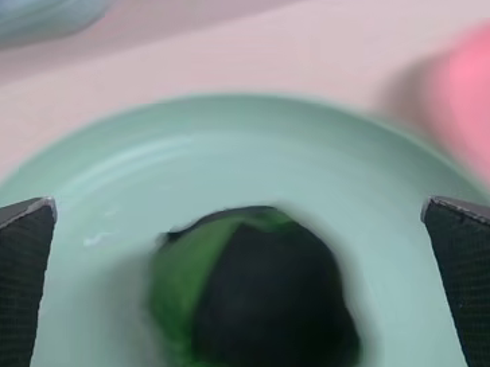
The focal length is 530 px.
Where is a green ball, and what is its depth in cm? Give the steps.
Position in the image: (252, 319)
Edge pixels: (166, 352), (342, 284)
Span in pixels = √((342 - 166)² + (352 - 284)²) = 189 px
Real span ≈ 4.8 cm
Depth = focal length × real span / span in pixels = 530 × 4.8 / 189 = 13.5 cm
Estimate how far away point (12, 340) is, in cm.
7.9
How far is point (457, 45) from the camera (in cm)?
26.8
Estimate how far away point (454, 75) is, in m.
0.255
